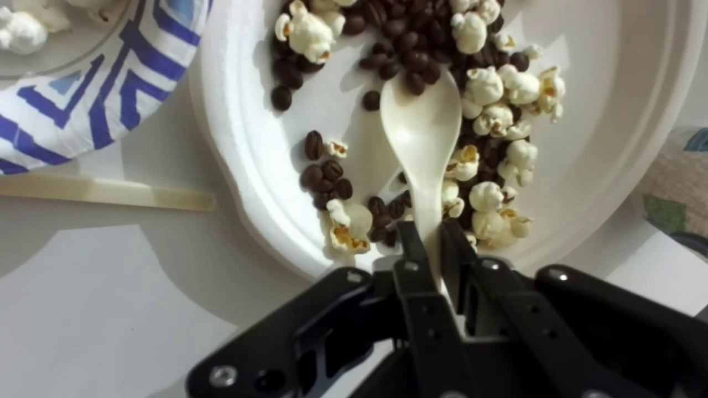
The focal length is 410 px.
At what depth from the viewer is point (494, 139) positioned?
0.20m

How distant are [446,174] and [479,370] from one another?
0.12 meters

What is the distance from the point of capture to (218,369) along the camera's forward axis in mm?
86

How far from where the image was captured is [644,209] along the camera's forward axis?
0.755 feet

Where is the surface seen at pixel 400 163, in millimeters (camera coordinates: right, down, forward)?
(19, -17, 176)

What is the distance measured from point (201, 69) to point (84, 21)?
0.04 m

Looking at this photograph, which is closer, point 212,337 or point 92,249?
point 92,249

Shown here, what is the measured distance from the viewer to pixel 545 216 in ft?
0.72

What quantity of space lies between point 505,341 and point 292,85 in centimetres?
12.0

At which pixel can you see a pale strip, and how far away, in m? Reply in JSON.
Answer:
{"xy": [139, 194], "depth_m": 0.169}

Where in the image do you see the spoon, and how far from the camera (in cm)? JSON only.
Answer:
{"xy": [420, 126], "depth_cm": 18.0}

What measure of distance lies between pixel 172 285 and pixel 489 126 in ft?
0.56

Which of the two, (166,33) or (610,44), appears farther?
(610,44)

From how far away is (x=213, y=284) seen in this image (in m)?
0.20

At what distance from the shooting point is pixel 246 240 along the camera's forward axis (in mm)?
196

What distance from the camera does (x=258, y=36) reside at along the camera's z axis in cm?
15.0

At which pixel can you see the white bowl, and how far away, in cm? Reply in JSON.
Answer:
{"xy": [659, 83], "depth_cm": 19.6}

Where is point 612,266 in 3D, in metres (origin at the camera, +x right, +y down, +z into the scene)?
(0.170, 0.043, 0.270)

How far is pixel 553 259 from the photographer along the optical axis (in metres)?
0.22

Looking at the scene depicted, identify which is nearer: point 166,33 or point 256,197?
point 166,33
